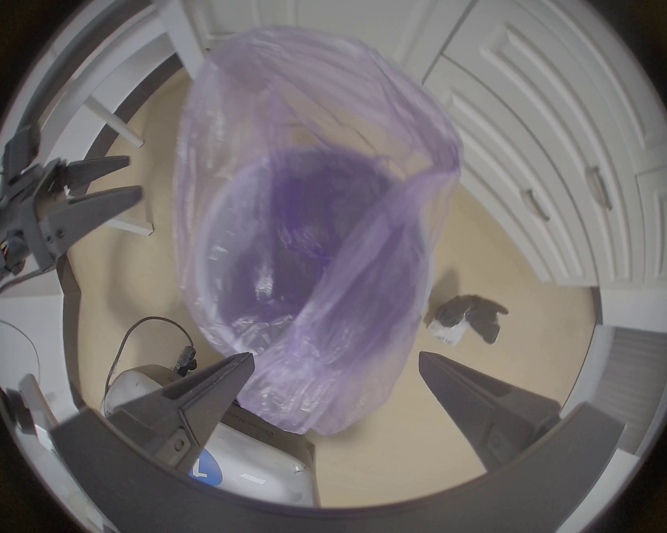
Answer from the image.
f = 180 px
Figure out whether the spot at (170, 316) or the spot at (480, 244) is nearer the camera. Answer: The spot at (170, 316)
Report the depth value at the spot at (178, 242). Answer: 35.6 centimeters
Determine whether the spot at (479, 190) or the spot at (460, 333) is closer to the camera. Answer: The spot at (460, 333)
